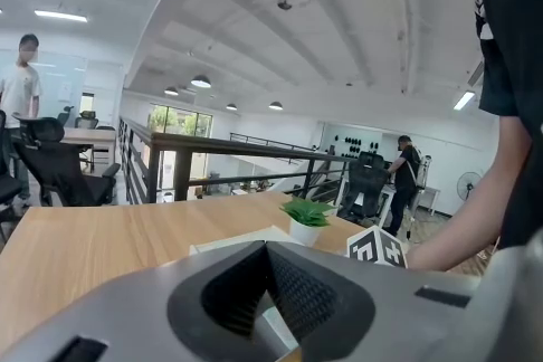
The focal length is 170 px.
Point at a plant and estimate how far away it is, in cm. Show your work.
Position in the image: (306, 212)
Edges: (282, 207), (324, 217)
Size in pixels = √((324 - 282)² + (217 - 207)²) = 43 px
Real size ≈ 13.9 cm
Distance = focal length · real size / size in pixels = 170 · 13.9 / 43 = 55.0 cm
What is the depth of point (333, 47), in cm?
397.6
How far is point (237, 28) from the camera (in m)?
3.802
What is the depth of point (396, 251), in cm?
18.7
